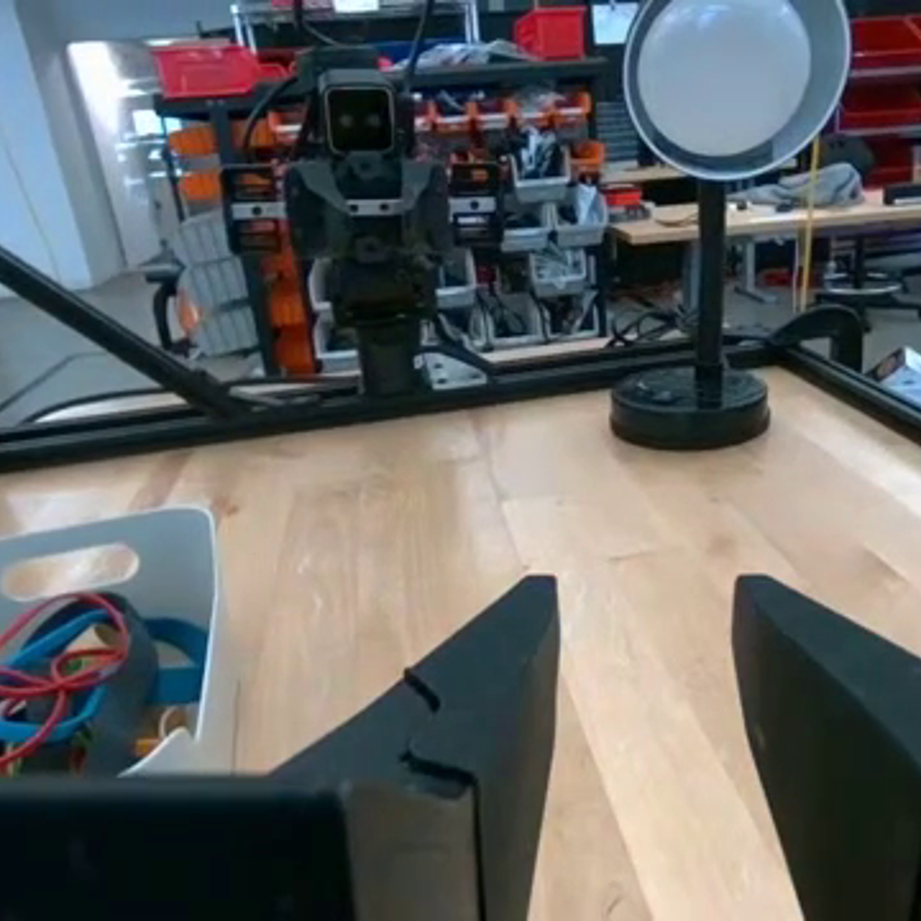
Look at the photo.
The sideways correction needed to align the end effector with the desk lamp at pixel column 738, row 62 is 9 centimetres right.
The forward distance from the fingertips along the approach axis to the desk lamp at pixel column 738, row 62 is 41 centimetres.
